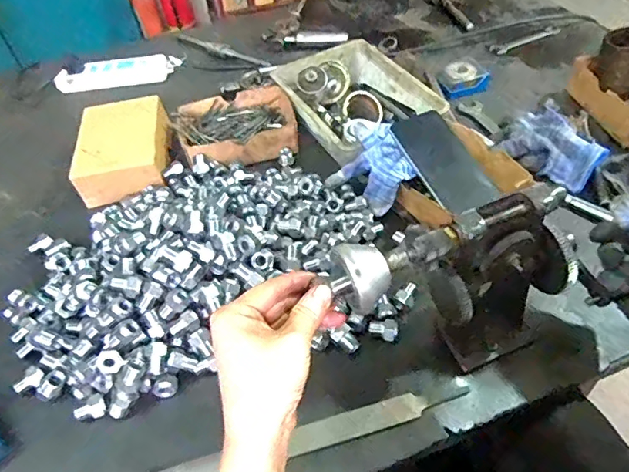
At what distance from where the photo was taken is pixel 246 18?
74.14 inches

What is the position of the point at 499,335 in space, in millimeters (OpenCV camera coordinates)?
(188, 101, 492)

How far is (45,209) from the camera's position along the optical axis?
0.699 meters

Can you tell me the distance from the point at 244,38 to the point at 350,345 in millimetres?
1718

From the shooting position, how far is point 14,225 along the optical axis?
679 mm

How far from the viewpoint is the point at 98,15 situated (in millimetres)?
2040

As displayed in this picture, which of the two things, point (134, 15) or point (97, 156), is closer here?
point (97, 156)

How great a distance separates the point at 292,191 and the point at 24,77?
68.0 cm

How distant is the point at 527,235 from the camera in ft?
1.297

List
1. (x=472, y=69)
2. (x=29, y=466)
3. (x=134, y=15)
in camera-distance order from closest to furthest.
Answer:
(x=29, y=466) → (x=472, y=69) → (x=134, y=15)

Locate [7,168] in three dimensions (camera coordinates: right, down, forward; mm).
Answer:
(-498, -109, 784)

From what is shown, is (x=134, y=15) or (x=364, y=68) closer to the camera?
(x=364, y=68)

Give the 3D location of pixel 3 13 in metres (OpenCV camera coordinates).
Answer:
(-1.207, -0.863, 1.878)

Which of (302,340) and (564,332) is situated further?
(564,332)

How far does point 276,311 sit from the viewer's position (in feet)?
1.157

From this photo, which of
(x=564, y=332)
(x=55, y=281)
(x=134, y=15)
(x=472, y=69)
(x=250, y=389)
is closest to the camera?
(x=250, y=389)

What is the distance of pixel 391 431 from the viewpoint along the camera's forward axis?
44.2 centimetres

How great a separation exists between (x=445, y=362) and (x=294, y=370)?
0.235 meters

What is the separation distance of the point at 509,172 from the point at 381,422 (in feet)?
1.138

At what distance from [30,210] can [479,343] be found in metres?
0.631

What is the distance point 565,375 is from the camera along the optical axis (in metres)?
0.477

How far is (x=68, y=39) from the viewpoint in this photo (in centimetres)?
201.7

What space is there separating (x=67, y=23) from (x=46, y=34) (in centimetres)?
9.4
